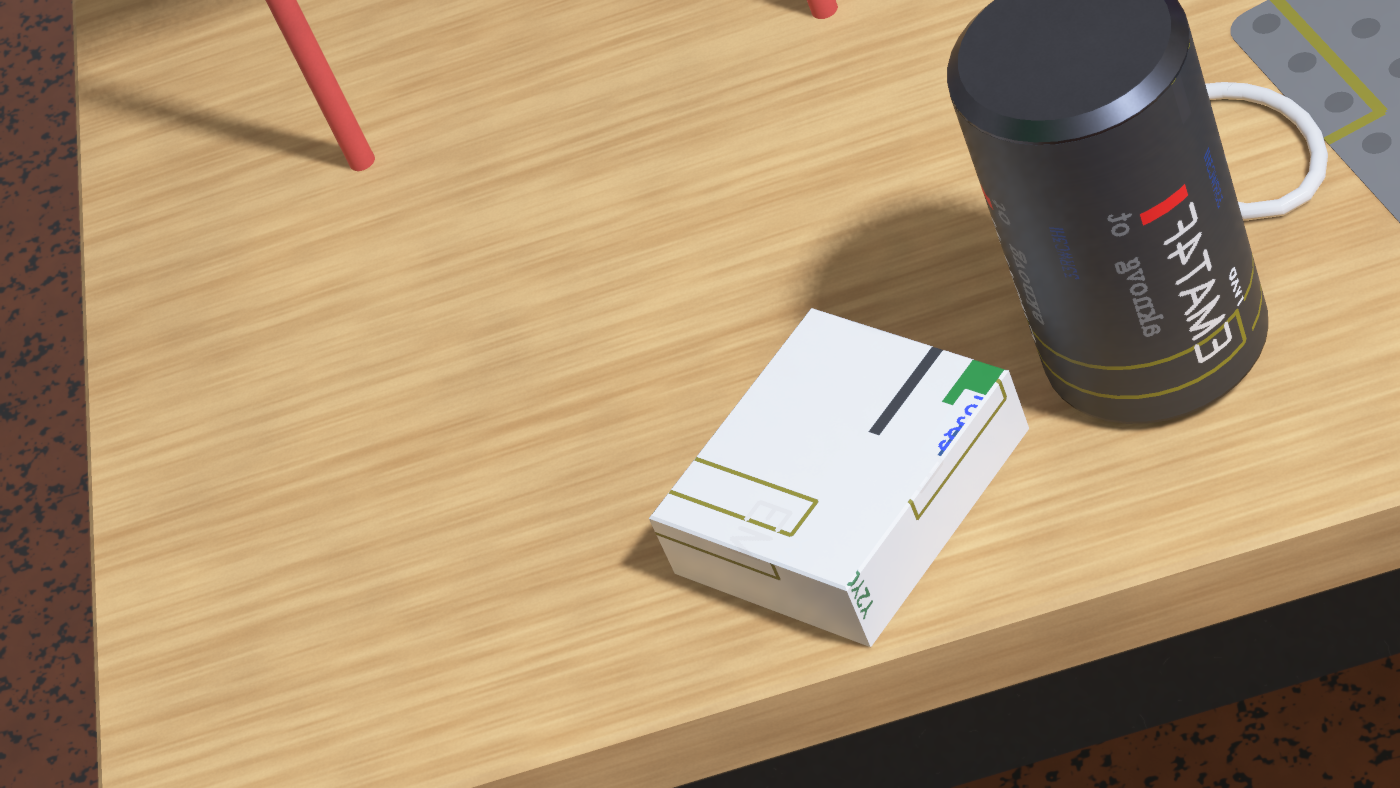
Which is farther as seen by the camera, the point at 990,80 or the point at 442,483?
the point at 442,483

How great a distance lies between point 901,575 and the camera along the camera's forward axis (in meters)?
1.064

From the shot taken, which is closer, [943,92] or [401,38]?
[943,92]

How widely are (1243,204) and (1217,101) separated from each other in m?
0.052

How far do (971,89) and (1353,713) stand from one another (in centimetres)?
120.4

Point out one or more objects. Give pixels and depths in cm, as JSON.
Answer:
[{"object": "can", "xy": [1111, 201], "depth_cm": 101.8}]

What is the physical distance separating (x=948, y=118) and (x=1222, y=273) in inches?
6.44

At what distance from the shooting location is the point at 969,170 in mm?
1176

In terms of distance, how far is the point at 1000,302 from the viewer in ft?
3.725

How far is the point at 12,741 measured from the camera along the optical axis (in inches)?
96.39

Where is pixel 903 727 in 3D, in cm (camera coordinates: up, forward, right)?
(-18.8, 216.1, 11.5)

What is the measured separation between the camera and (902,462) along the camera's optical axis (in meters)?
1.068

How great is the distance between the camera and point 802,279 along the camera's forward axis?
116.6cm

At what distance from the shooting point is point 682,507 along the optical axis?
108.1 centimetres

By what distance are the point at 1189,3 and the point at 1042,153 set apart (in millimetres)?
209

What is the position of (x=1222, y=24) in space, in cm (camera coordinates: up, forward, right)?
(11.4, 118.6, 16.1)

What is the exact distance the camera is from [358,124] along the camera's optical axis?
1.252m

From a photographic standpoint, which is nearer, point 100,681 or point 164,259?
point 100,681
